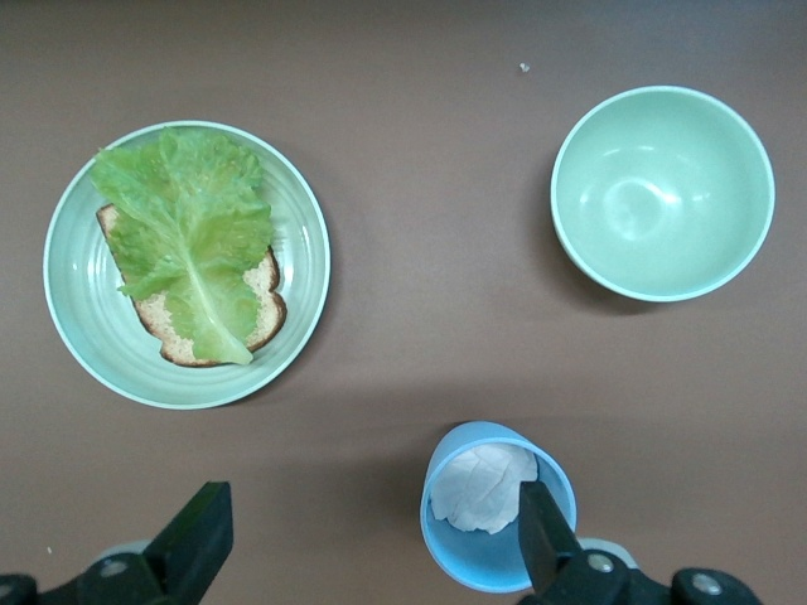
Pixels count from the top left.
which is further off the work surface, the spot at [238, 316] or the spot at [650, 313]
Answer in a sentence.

The one that's higher is the spot at [238, 316].

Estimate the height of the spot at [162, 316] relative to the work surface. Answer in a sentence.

Measured up from the work surface, the spot at [162, 316] is at 21 millimeters.

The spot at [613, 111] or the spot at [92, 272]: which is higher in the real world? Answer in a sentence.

Of the spot at [613, 111] and the spot at [92, 272], the spot at [613, 111] is higher.

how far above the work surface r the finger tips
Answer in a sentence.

The tool tip's height over the work surface is 190 millimeters.

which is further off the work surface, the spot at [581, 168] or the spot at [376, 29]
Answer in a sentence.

Of the spot at [581, 168] and the spot at [376, 29], the spot at [581, 168] is higher.

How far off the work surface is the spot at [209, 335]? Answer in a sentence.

The spot at [209, 335] is 56 millimeters above the work surface.

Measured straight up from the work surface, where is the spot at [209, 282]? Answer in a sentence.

Relative to the work surface, the height of the spot at [209, 282] is 39 millimeters.

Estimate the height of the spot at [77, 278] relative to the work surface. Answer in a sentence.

The spot at [77, 278] is 19 millimeters above the work surface.

